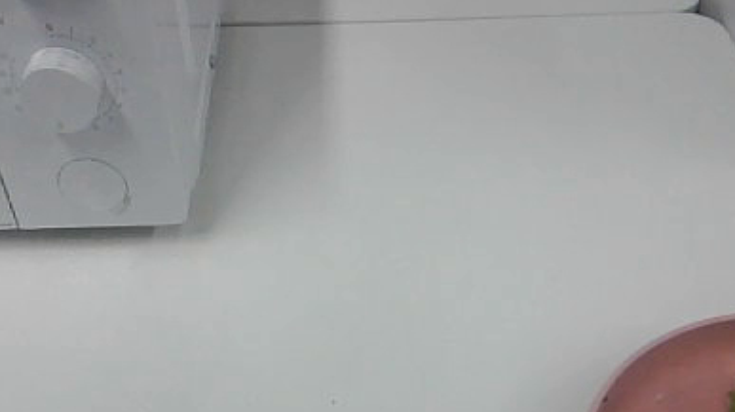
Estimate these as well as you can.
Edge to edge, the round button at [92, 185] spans 3 centimeters.
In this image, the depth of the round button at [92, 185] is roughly 44 centimeters.
